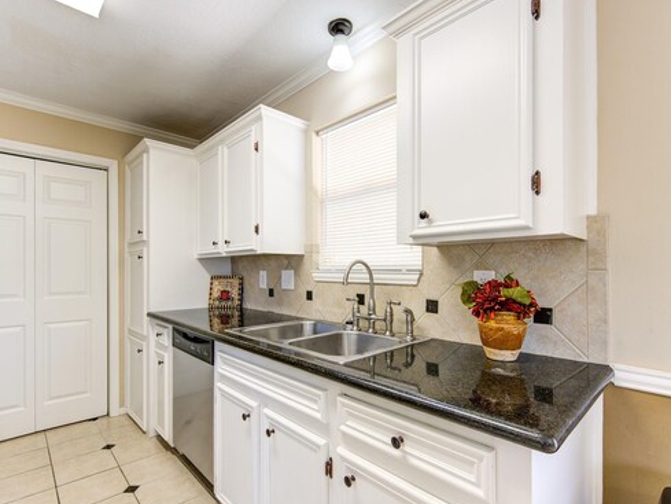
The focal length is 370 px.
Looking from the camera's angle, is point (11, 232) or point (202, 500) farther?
point (11, 232)

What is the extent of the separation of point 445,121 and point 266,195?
48.2 inches

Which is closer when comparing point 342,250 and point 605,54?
point 605,54

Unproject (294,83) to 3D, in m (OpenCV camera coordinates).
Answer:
(-0.27, -1.11, 2.48)

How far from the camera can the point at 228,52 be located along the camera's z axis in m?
2.16

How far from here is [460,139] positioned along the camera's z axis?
4.25 feet

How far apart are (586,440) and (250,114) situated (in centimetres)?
223

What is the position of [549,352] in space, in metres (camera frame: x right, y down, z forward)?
(0.78, 0.37, 1.35)

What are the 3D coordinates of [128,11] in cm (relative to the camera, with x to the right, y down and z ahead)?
(-100, -115, 180)

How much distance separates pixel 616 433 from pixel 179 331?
83.7 inches

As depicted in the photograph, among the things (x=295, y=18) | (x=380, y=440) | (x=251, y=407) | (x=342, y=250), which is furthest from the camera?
(x=342, y=250)

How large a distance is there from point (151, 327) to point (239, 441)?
1.38 m

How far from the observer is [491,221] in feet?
3.96

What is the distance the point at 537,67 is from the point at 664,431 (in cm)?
117

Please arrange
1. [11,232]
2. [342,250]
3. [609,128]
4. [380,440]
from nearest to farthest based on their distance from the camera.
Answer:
[380,440], [609,128], [342,250], [11,232]

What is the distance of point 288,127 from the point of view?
2.35m

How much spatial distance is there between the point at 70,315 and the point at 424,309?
9.11 ft

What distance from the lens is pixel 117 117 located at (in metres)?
3.02

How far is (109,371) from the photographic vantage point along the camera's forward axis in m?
3.02

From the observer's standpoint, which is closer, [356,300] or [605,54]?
[605,54]

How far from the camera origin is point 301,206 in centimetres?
242

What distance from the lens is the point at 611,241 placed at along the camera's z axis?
4.07ft

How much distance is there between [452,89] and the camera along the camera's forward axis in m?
1.33
